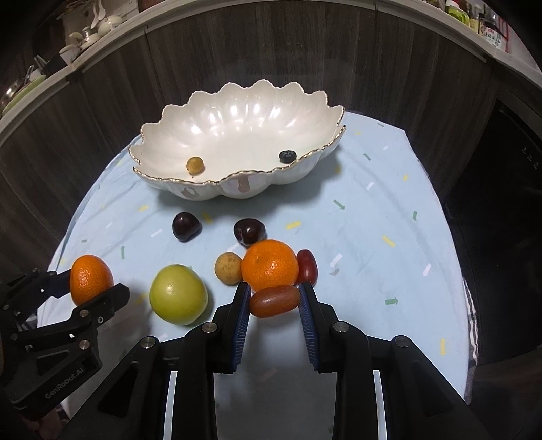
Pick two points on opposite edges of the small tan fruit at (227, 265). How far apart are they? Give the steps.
True size: about 2.7 cm
Edge pixels: (227, 252), (228, 284)
Apparent size = sqrt((228 - 227)^2 + (284 - 252)^2) = 32 px
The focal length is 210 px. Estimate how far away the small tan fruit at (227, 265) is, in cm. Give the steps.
Depth = focal length * true size / apparent size = 210 * 2.7 / 32 = 17.7 cm
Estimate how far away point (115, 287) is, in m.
0.117
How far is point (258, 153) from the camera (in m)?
0.275
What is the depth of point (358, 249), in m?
0.186
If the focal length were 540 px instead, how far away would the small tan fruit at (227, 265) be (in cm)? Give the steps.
Depth = focal length * true size / apparent size = 540 * 2.7 / 32 = 45.6 cm
